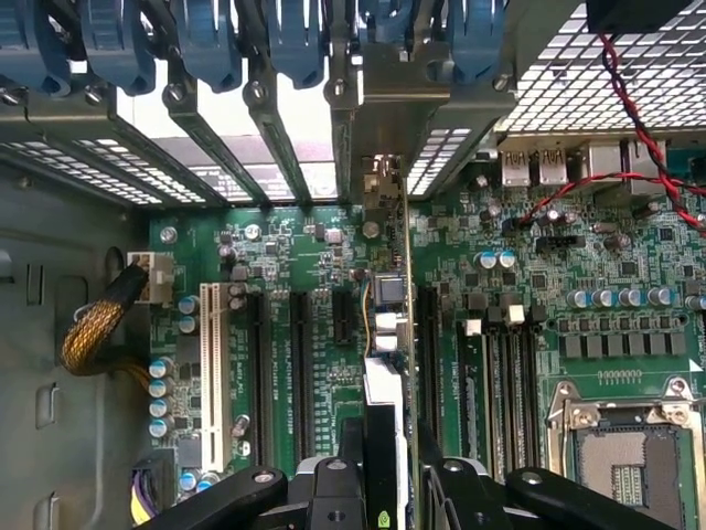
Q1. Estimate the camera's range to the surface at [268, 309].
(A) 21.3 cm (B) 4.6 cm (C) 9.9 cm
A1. (A) 21.3 cm

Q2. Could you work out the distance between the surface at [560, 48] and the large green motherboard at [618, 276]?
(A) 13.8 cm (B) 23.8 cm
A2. (A) 13.8 cm

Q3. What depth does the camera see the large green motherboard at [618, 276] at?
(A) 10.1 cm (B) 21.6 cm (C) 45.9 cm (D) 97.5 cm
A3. (B) 21.6 cm

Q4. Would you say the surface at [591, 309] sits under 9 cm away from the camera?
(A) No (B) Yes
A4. (A) No

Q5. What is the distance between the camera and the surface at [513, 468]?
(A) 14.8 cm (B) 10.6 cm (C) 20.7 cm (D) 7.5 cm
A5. (C) 20.7 cm

